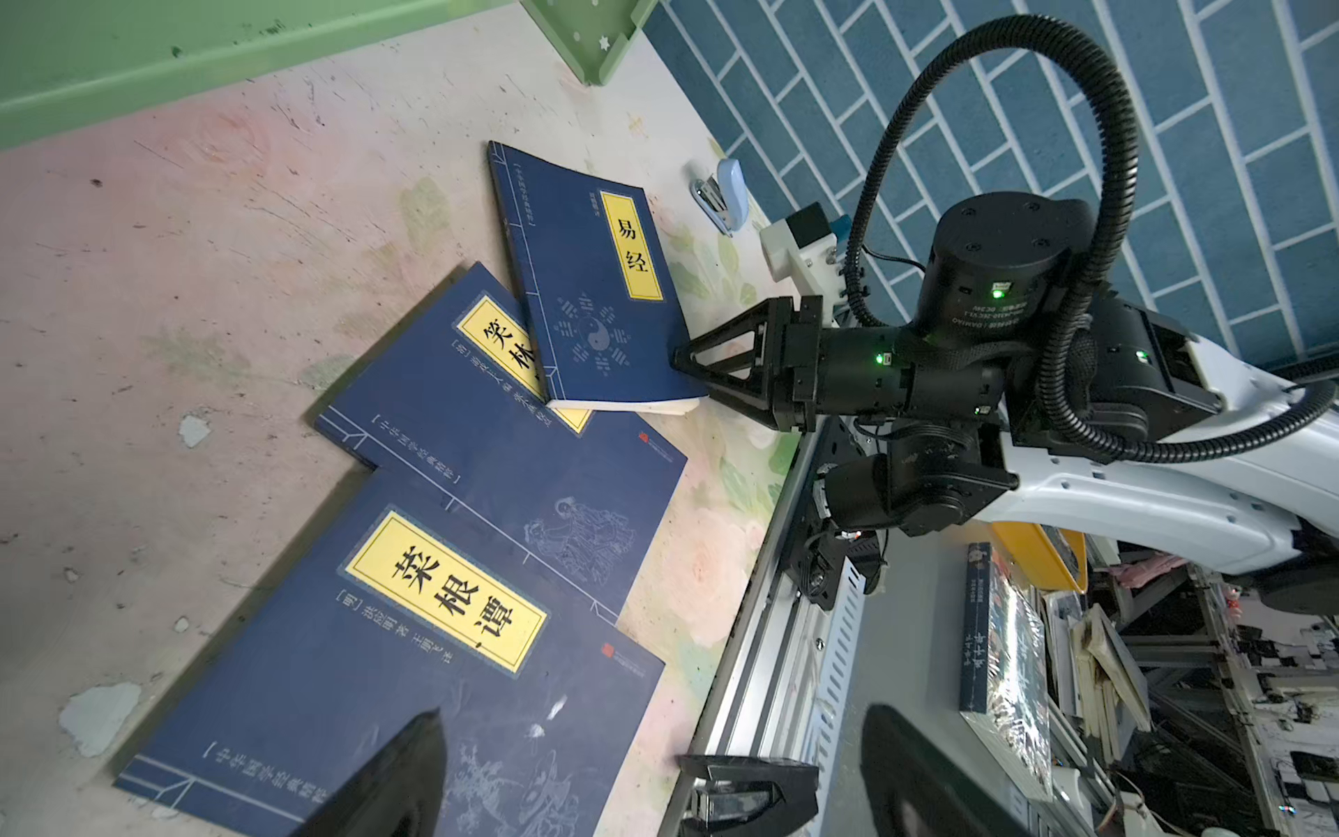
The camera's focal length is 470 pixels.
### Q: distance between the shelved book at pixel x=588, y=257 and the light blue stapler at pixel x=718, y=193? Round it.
roughly 21cm

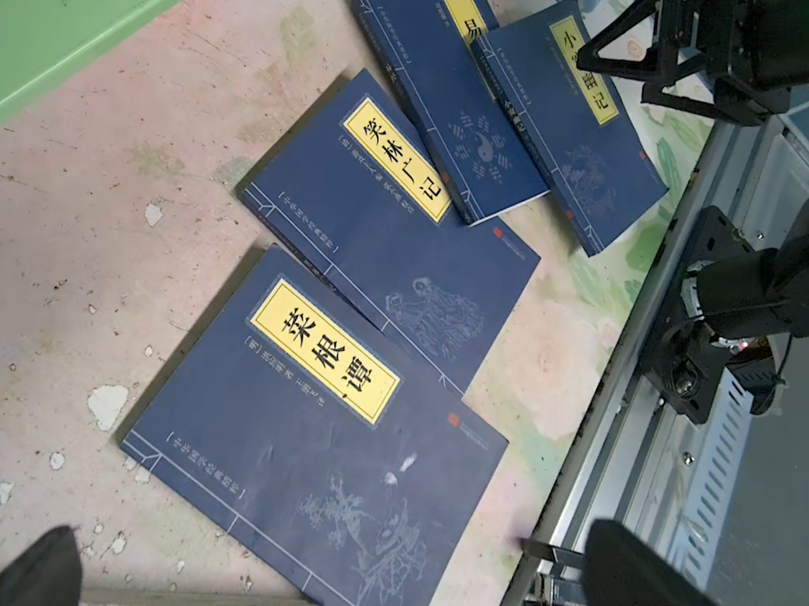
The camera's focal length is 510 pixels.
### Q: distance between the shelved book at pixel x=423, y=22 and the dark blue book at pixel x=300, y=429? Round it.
roughly 30cm

